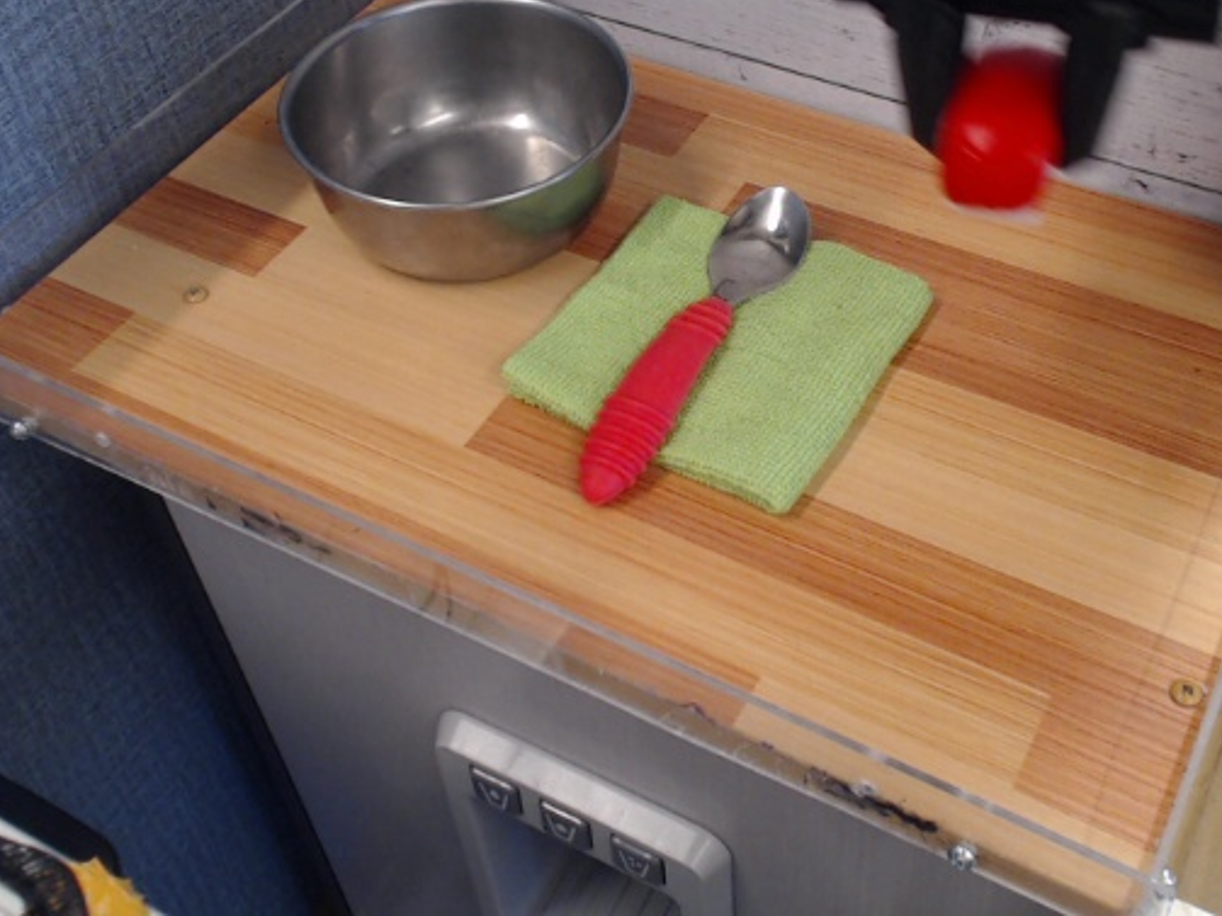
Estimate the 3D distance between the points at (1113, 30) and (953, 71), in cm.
5.5
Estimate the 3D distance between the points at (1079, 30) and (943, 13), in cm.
3.5
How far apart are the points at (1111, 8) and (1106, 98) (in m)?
0.026
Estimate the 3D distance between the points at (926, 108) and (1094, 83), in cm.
4.7
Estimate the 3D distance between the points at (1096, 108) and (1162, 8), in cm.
3.0
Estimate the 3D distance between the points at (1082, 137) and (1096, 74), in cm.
2.0
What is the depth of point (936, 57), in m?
0.391
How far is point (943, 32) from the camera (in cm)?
38.9
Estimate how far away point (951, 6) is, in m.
0.384
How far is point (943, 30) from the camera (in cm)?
38.9
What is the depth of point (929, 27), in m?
0.387
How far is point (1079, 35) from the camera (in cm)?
37.2
